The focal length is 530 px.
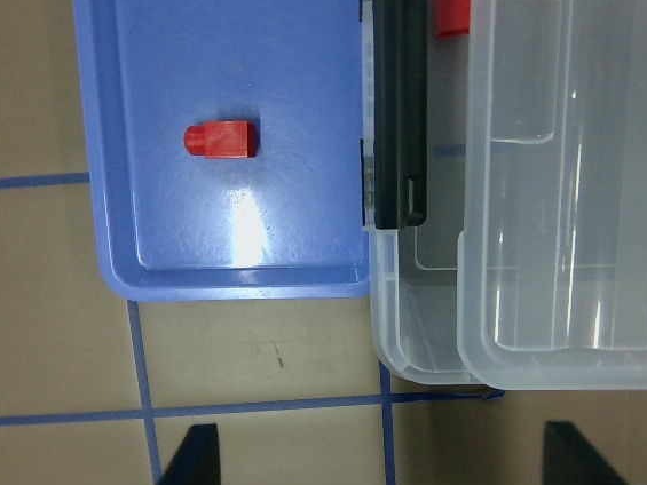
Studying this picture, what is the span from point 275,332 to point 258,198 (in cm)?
13.1

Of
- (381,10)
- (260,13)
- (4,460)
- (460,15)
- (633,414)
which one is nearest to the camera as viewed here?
(381,10)

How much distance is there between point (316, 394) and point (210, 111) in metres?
0.289

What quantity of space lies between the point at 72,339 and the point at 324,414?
25.8 cm

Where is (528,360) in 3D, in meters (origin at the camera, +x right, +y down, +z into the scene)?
(0.127, 0.073, 0.324)

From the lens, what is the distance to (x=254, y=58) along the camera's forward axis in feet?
1.562

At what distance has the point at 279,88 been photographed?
1.572ft

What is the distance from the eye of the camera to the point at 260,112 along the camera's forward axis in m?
0.484

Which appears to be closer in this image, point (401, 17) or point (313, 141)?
point (401, 17)

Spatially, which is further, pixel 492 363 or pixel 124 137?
pixel 124 137

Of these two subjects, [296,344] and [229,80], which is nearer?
[229,80]

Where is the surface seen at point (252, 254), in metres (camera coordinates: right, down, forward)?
(-0.067, 0.011, 0.507)

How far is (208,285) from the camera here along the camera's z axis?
0.484m

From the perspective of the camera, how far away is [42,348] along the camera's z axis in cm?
53.4

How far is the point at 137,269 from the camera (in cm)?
50.9

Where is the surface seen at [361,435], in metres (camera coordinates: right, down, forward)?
(0.038, 0.193, 0.530)

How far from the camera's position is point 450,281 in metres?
0.498

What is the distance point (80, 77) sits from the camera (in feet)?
1.518

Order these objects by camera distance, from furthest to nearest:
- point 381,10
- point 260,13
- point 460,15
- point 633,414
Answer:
1. point 633,414
2. point 260,13
3. point 460,15
4. point 381,10

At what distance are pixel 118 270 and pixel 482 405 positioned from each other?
14.58 inches

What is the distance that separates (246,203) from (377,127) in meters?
0.213

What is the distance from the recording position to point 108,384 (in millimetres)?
536

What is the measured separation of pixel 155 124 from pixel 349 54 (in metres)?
0.189
